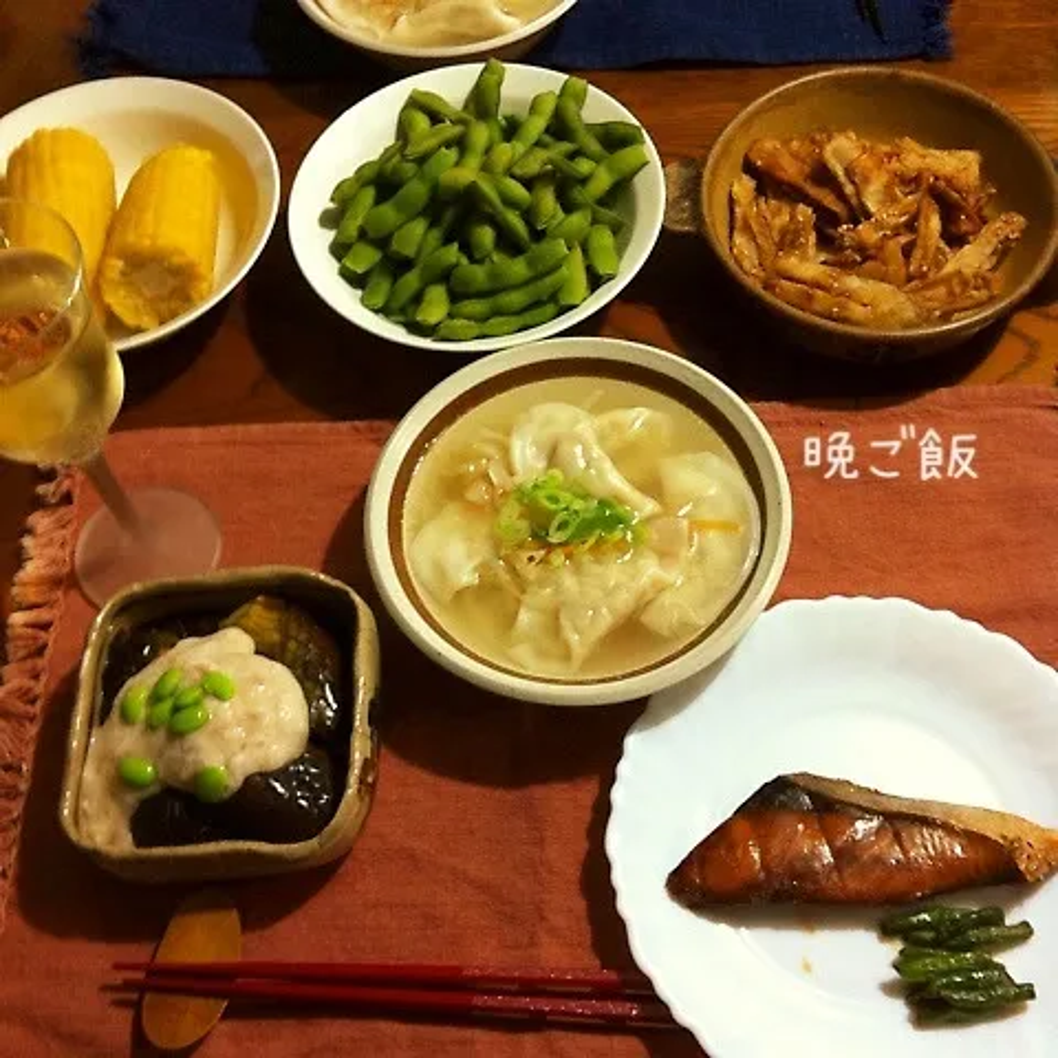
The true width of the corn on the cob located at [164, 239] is 4.8 cm.
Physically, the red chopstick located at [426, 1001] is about 20.1 cm in length.
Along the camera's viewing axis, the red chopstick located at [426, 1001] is 66.9 cm out.
